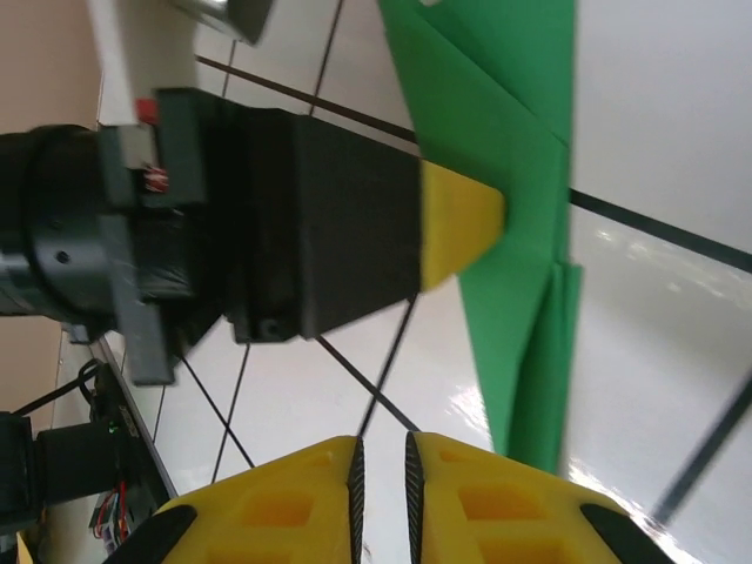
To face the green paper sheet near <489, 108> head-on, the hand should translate 0.035 meters to the right and 0.057 meters up.
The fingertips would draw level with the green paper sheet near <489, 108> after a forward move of 0.096 meters.
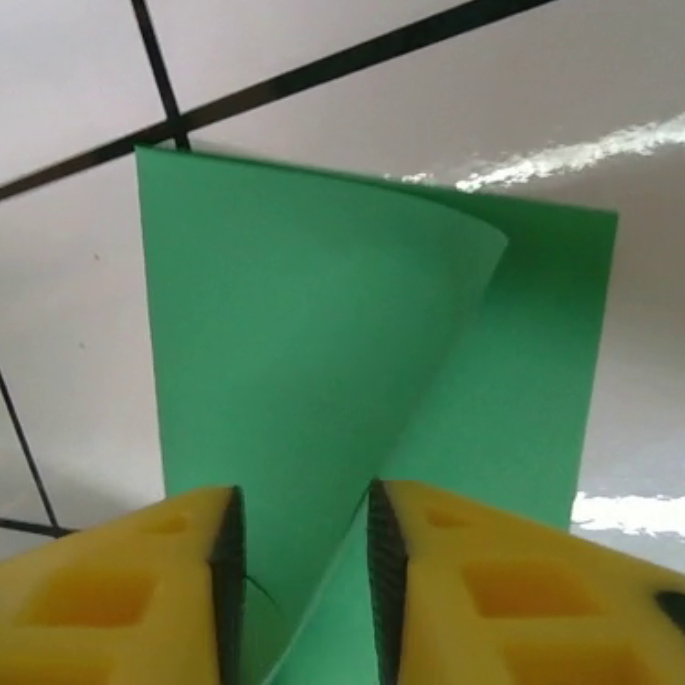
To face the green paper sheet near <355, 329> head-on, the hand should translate 0.009 meters to the right and 0.003 meters up.
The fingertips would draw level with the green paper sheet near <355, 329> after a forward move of 0.041 meters.
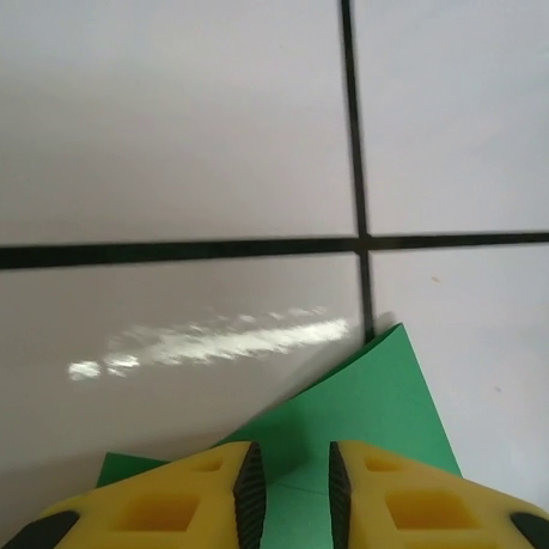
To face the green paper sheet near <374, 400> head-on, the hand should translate 0.019 meters to the right and 0.001 meters up.
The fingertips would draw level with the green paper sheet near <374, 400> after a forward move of 0.017 meters.
